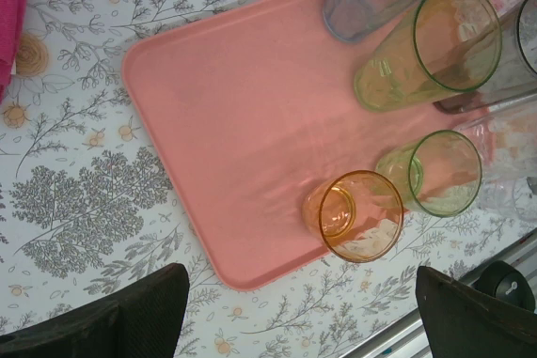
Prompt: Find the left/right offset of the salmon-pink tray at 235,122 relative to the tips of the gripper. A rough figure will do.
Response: I'd say 69 mm to the left.

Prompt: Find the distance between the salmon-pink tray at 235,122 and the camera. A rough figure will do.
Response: It's roughly 382 mm from the lens.

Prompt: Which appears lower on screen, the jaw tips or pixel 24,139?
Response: The jaw tips are lower in the 2D image.

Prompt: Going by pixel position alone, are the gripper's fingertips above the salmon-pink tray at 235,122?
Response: No.

